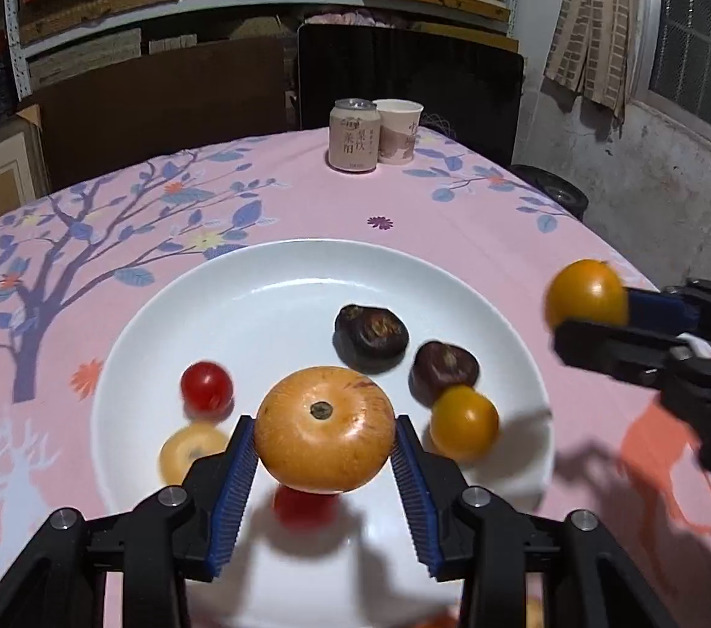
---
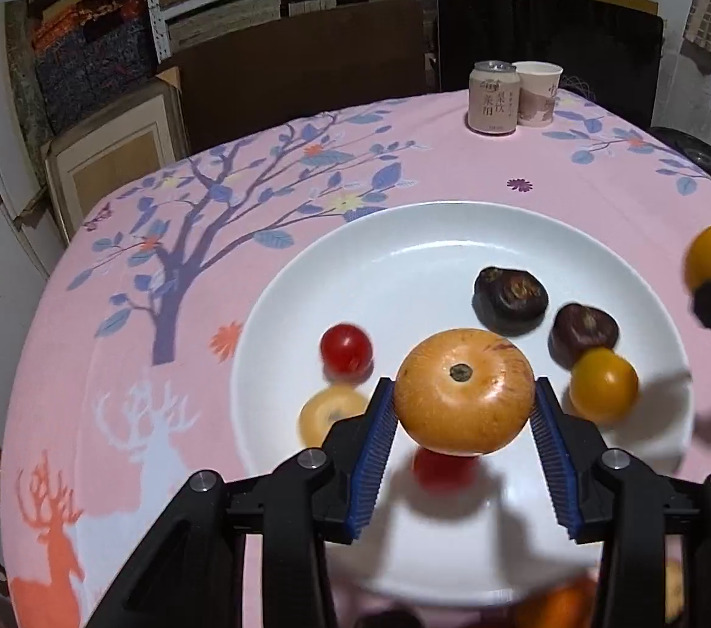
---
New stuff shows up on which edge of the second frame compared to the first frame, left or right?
left
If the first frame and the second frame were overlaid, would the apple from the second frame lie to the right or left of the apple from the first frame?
right
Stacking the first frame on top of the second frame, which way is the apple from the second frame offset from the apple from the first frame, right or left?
right
